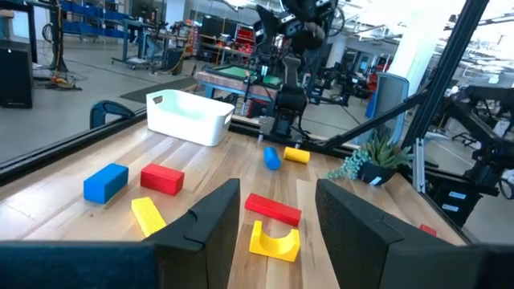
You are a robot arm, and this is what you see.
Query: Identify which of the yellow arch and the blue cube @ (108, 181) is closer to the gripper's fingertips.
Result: The yellow arch
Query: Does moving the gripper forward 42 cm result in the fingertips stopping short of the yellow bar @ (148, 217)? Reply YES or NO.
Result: NO
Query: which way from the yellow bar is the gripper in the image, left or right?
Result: Right
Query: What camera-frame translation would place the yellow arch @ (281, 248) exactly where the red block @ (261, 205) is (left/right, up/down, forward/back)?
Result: 2.6 cm left, 4.0 cm up and 7.7 cm forward
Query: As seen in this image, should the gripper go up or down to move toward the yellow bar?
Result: Down
